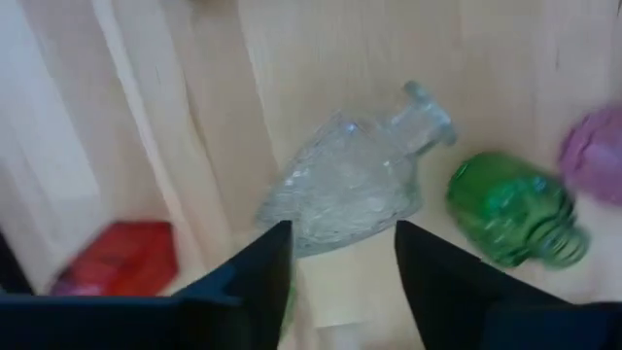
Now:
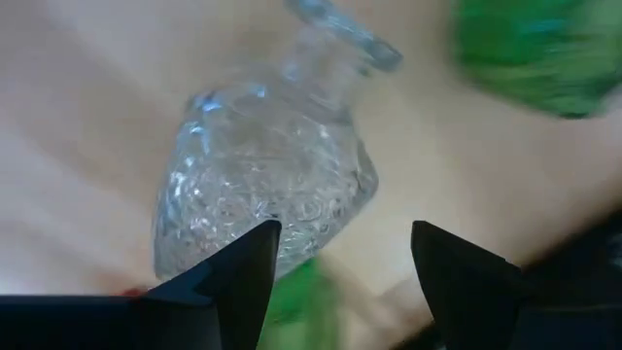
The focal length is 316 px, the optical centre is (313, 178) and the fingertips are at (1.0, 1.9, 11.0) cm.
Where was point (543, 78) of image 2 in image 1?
[489, 232]
